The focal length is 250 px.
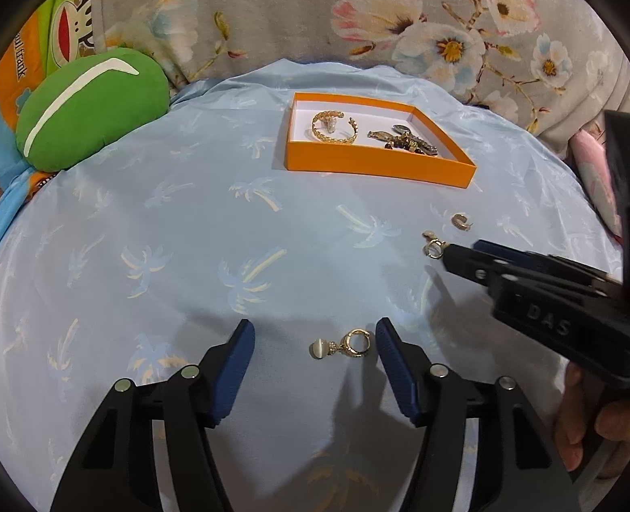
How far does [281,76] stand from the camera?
38.0 cm

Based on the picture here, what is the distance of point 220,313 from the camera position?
0.423 ft

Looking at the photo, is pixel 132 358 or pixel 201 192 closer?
pixel 132 358

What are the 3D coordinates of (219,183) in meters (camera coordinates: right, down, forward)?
(-0.089, -0.067, 0.212)

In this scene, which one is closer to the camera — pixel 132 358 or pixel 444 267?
pixel 132 358

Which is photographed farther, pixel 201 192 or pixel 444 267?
pixel 201 192

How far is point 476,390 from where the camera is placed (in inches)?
2.44

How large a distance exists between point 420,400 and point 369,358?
57mm

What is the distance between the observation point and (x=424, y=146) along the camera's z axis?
0.949ft

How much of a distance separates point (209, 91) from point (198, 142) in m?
0.273

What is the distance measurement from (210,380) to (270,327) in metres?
0.059

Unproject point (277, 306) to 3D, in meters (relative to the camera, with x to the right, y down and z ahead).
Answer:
(-0.021, 0.028, 0.136)

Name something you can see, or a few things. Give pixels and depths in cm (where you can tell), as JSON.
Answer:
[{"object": "gold bracelet", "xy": [333, 127]}, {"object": "gold drop earring", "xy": [346, 346], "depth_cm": 12.2}, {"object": "gold pearl earring", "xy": [432, 246], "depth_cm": 17.7}, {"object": "green cushion", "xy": [87, 108]}, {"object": "gold hoop earring", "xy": [460, 220]}, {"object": "orange box", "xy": [378, 167], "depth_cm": 22.8}]

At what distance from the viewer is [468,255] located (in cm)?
13.0

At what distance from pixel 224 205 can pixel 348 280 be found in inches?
4.62

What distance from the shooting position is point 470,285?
15.4 cm

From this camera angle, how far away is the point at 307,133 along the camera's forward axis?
29.3 cm

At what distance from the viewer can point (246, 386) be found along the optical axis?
4.12 inches
